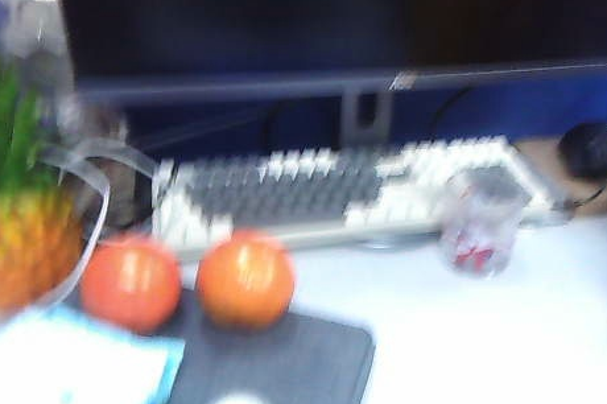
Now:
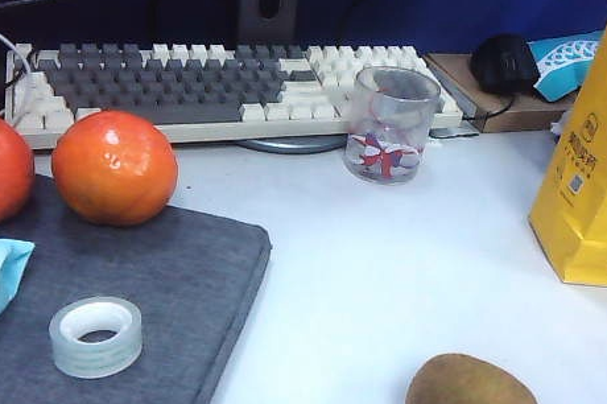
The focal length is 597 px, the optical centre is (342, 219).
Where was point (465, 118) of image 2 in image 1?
[553, 208]
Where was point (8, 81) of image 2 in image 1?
[154, 204]
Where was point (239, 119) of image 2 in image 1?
[342, 225]
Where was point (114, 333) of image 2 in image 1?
out of view
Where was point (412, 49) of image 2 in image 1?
[500, 142]
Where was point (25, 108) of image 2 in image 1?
[169, 227]
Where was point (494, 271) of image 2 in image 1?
[586, 366]
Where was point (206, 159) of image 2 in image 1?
[315, 259]
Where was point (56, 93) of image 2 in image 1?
[192, 211]
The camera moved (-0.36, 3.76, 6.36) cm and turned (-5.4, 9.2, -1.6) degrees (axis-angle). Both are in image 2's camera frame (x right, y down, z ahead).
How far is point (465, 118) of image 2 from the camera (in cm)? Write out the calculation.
Match in image 1: (553, 208)
Lens distortion: small
Without the rotation = (553, 208) rotated by (5.4, -9.2, 1.6) degrees = (452, 157)
Disparity in y = 157 - 118 = 39 px
Pixels from centre = 157 - 219 = -62 px
Depth = (focal length * move down - pixels from centre * move ahead) / disparity = (597 * 3.76 - (-62) * 6.36) / 39 = (2244.72 - (-394.32)) / 39 = 2639.04 / 39 = 67.7 cm
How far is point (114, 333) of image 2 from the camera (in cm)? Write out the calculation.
Match in image 1: out of view, so can't triangulate
Estimated depth ~ 34.0 cm
